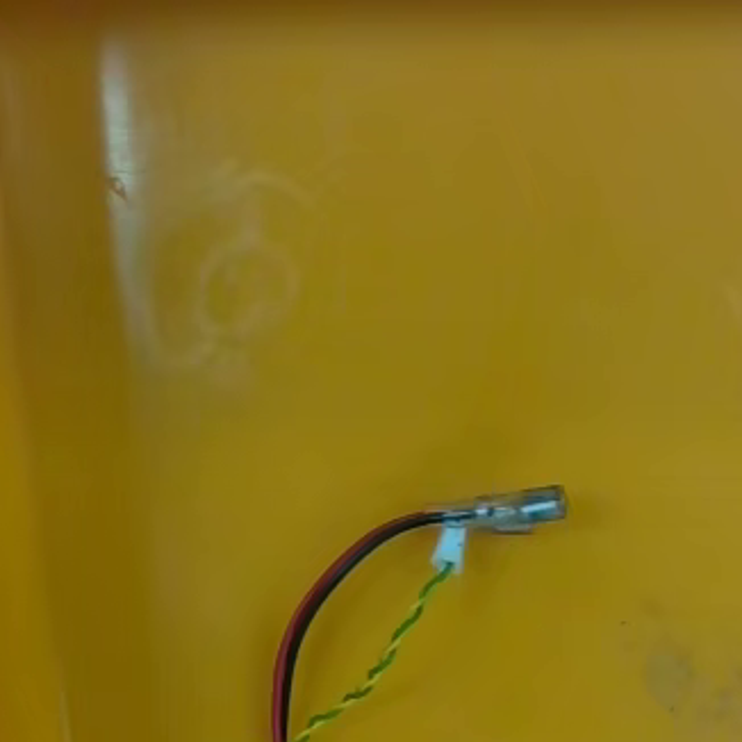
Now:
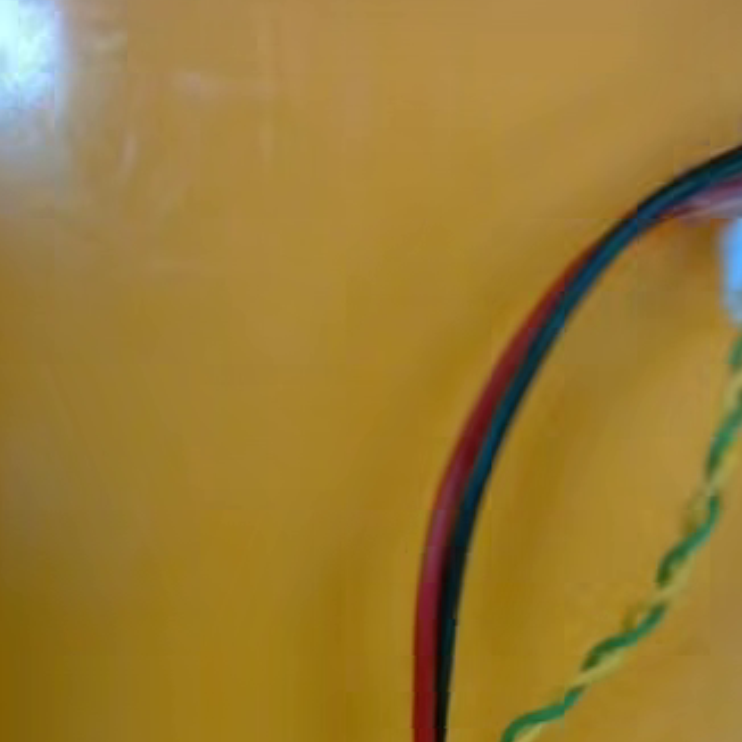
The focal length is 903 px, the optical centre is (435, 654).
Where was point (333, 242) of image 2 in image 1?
[334, 520]
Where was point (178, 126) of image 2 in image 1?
[263, 475]
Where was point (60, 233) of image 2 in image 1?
[211, 522]
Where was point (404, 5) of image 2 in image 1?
[359, 423]
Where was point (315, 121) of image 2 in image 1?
[323, 471]
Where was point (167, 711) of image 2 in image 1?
[263, 740]
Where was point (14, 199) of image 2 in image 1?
[191, 509]
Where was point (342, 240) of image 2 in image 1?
[338, 519]
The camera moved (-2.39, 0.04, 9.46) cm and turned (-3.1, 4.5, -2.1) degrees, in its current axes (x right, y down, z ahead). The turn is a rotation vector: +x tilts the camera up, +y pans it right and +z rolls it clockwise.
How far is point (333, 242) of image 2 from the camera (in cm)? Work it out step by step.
In image 1: (334, 520)
Lens distortion: small
Corrected for the turn = (334, 520) rotated by (3.1, -4.5, 2.1) degrees = (266, 463)
Shift in y = 463 − 242 = 221 px
Pixels from centre = 463 − 654 = -191 px
Depth = (focal length × move down − pixels from centre × move ahead) ÷ shift = (903 × 0.04 − (-191) × 9.46) ÷ 221 = (36.12 − (-1806.86)) ÷ 221 = 1842.98 ÷ 221 = 8.3 cm
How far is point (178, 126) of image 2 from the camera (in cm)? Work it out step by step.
In image 1: (263, 475)
Lens distortion: too large to triangulate
Estimated depth ≈ 7.9 cm
